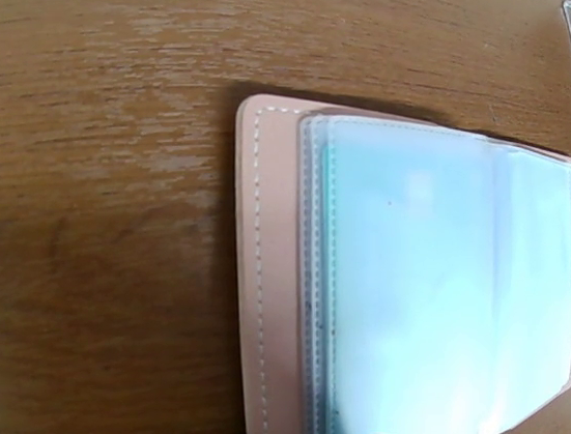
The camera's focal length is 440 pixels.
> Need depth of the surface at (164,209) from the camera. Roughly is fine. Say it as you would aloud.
Eight centimetres
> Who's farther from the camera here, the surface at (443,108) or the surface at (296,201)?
The surface at (443,108)
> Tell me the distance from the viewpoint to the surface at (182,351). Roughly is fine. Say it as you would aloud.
Eight centimetres
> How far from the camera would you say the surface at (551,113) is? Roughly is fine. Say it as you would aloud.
Fifteen centimetres
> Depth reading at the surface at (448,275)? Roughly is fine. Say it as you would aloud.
Eleven centimetres
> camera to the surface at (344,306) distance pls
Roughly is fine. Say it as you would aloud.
Nine centimetres
